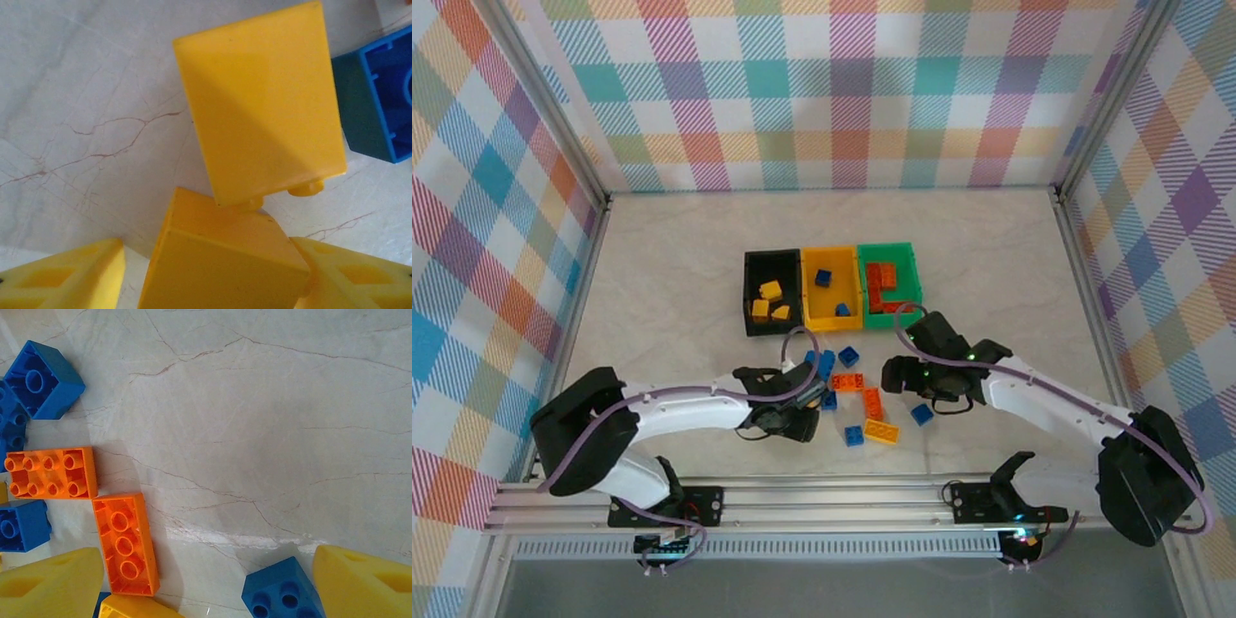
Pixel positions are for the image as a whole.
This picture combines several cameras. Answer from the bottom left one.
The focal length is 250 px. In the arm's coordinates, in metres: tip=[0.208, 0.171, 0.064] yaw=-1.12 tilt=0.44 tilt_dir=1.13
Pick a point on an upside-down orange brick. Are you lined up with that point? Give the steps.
Upside-down orange brick: pixel (125, 544)
Going straight down, the gripper lands at: (233, 514)
Gap right in the picture ≈ -0.068 m
Gap up in the picture ≈ -0.023 m
Picture right, in the arm's axes = (cos(yaw), sin(yaw)) = (cos(-1.12), sin(-1.12)) = (0.436, -0.900)
Picture up, in the arm's axes = (-sin(yaw), cos(yaw)) = (0.900, 0.436)
Move = gap right × picture right + gap up × picture up = -0.068 × (0.436, -0.900) + (-0.023) × (0.900, 0.436) = (-0.050, 0.051) m
Target = tip + move = (0.208, 0.171) + (-0.050, 0.051) = (0.158, 0.222) m
Distance to move = √((-0.050)² + 0.051²) = 0.071 m
Lined up (within 0.02 m)? 0.071 ≥ 0.02, so no
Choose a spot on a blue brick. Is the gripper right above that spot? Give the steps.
Blue brick: pixel (283, 592)
Going straight down, the gripper lands at: (233, 514)
Gap right in the picture ≈ 0.028 m
Gap up in the picture ≈ -0.029 m
Picture right, in the arm's axes = (cos(yaw), sin(yaw)) = (cos(-1.12), sin(-1.12)) = (0.436, -0.900)
Picture up, in the arm's axes = (-sin(yaw), cos(yaw)) = (0.900, 0.436)
Move = gap right × picture right + gap up × picture up = 0.028 × (0.436, -0.900) + (-0.029) × (0.900, 0.436) = (-0.014, -0.038) m
Target = tip + move = (0.208, 0.171) + (-0.014, -0.038) = (0.194, 0.133) m
Distance to move = √((-0.014)² + (-0.038)²) = 0.040 m
Lined up (within 0.02 m)? 0.040 ≥ 0.02, so no
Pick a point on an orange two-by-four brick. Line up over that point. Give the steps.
Orange two-by-four brick: pixel (51, 473)
Going straight down, the gripper lands at: (233, 514)
Gap right in the picture ≈ -0.110 m
Gap up in the picture ≈ 0.023 m
Picture right, in the arm's axes = (cos(yaw), sin(yaw)) = (cos(-1.12), sin(-1.12)) = (0.436, -0.900)
Picture up, in the arm's axes = (-sin(yaw), cos(yaw)) = (0.900, 0.436)
Move = gap right × picture right + gap up × picture up = -0.110 × (0.436, -0.900) + 0.023 × (0.900, 0.436) = (-0.027, 0.109) m
Target = tip + move = (0.208, 0.171) + (-0.027, 0.109) = (0.181, 0.280) m
Distance to move = √((-0.027)² + 0.109²) = 0.112 m
Already lined up (within 0.02 m)? 0.112 ≥ 0.02, so no
